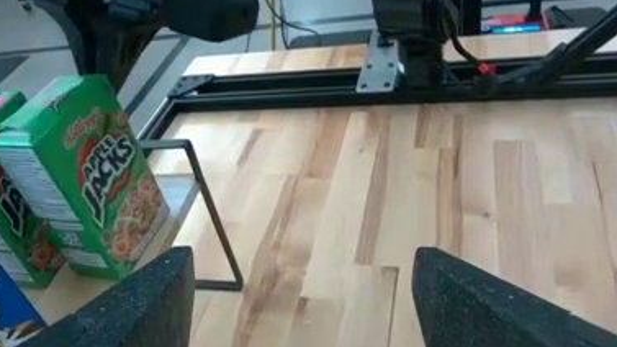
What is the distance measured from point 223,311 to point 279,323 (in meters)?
0.058

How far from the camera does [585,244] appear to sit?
49.9 centimetres

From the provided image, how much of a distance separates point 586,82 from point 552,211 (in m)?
0.215

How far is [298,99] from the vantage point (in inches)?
29.78

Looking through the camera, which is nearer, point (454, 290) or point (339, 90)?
point (454, 290)

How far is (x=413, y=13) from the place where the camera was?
62.5cm

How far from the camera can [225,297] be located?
514 millimetres

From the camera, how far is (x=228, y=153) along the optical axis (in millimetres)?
704

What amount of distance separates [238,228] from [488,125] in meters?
0.324

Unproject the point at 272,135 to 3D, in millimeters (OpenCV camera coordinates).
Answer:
(-51, -52, 718)

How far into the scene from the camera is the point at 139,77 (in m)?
2.902

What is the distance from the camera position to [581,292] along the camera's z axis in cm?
46.0

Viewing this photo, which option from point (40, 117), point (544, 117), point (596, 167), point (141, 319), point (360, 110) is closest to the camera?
point (141, 319)

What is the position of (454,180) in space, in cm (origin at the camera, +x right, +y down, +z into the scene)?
(15.5, 0.8, 59.1)

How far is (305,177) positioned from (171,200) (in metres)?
0.253

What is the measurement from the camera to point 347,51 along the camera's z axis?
850 millimetres

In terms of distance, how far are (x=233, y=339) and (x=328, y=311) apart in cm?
9.0

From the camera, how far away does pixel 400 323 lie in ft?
1.518

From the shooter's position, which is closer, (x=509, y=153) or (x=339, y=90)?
(x=509, y=153)

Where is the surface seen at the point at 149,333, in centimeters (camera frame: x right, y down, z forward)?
(-2.3, 2.3, 7.4)

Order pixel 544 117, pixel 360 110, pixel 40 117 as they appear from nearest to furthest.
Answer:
1. pixel 40 117
2. pixel 544 117
3. pixel 360 110

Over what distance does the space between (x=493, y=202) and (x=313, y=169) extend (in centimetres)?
20.5

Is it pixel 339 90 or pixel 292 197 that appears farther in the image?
pixel 339 90
